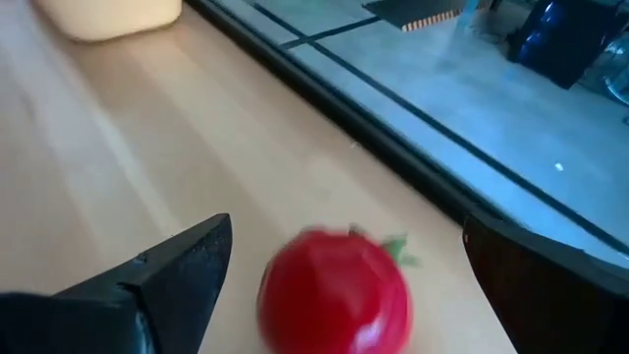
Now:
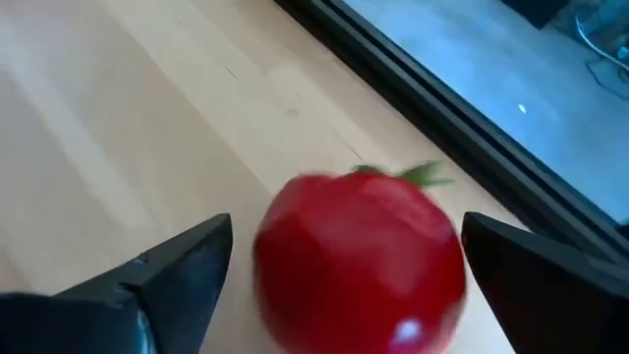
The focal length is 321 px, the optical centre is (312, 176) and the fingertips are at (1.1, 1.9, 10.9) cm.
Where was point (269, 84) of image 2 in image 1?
[308, 174]
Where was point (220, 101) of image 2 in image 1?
[267, 190]
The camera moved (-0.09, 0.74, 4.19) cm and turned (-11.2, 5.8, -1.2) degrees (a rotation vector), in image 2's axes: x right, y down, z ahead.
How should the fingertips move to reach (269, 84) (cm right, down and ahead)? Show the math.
Same point in image 1: (308, 174)
Lens distortion: small
Corrected for the turn = (308, 174) rotated by (11.2, -5.8, 1.2) degrees = (276, 110)
Disparity in y = 110 - 84 = 26 px
Pixels from centre = 110 - 176 = -66 px
Depth = (focal length × move down - pixels from centre × move ahead) / disparity = (321 × 0.74 - (-66) × 4.19) / 26 = (237.54 - (-276.54)) / 26 = 514.08 / 26 = 19.8 cm
Right of the camera = (x - centre x) × depth / focal length = (269 - 312) × 19.8 / 321 = -2.7 cm
Down from the camera = (y - centre y) × depth / focal length = (84 - 176) × 19.8 / 321 = -5.7 cm
From the fingertips = (right, down, depth) - fingertips = (-2.7, -5.7, 19.8) - (1.1, 1.9, 10.9) = (-3.8, -7.6, 8.9) cm
Would closing now pinch that exact spot? no
